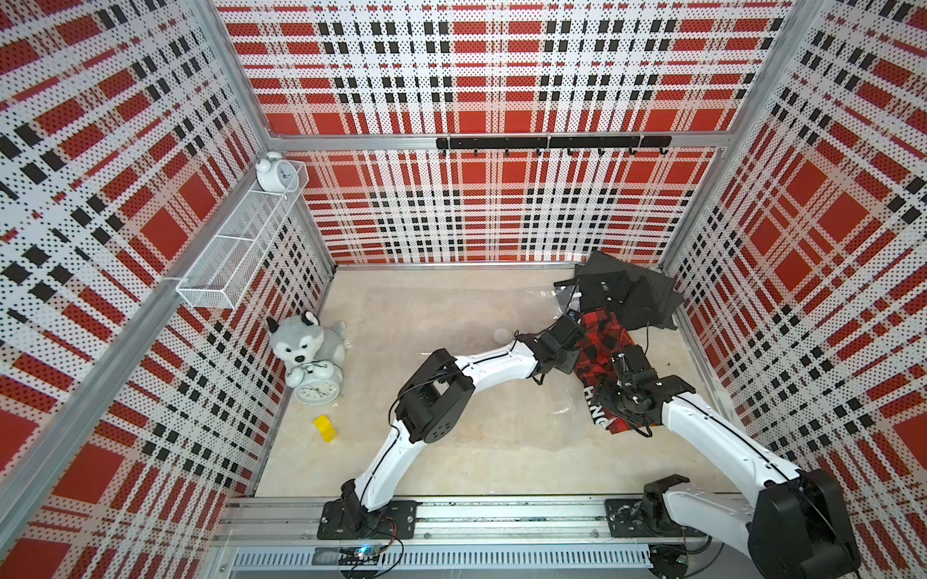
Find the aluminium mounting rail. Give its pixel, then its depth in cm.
(562, 522), 76.1 cm
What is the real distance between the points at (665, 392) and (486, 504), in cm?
45.8
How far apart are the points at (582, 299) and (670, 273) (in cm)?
43.7
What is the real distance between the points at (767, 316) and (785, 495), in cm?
57.1
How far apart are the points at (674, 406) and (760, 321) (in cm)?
48.6
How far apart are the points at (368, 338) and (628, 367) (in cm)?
72.2
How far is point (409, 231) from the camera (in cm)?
119.0
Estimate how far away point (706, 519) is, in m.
0.551
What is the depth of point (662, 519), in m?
0.660
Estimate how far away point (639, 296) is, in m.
1.114
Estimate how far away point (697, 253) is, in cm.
110.9
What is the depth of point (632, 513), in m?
0.749
